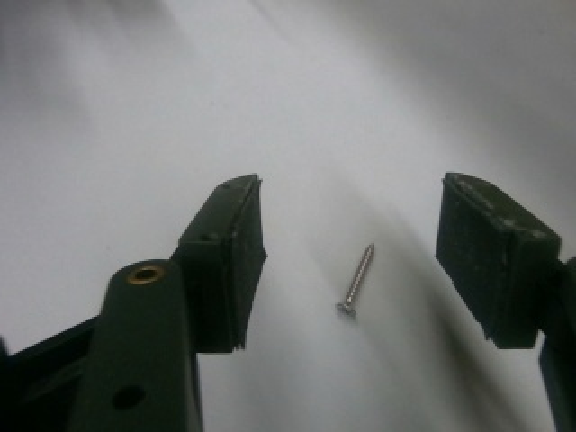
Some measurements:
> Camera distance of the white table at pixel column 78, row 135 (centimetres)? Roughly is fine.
around 20 cm
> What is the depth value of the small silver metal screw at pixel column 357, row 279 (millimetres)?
around 123 mm
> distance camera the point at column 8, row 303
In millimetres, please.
around 161 mm
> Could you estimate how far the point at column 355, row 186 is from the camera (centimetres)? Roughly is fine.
around 14 cm
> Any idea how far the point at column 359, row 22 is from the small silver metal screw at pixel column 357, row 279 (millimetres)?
around 125 mm
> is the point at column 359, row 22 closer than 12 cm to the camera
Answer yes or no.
no
